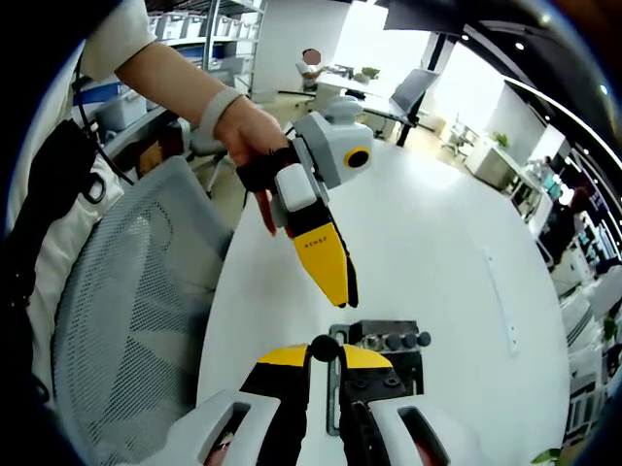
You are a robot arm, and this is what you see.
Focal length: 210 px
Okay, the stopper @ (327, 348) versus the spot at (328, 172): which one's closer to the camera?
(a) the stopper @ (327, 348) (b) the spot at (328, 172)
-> a
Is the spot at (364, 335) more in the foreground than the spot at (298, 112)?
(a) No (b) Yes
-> b
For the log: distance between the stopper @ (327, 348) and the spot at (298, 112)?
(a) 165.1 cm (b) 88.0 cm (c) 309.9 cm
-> c
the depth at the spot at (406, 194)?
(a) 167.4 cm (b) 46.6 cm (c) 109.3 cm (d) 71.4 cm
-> b
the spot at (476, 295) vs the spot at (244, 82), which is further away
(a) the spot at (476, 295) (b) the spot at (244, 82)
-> b
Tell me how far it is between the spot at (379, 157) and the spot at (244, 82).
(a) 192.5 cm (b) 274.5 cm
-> b
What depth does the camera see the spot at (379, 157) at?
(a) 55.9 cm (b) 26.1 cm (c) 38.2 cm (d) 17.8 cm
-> a
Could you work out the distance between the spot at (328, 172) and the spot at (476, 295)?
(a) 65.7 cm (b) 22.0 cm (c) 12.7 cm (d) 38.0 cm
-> d
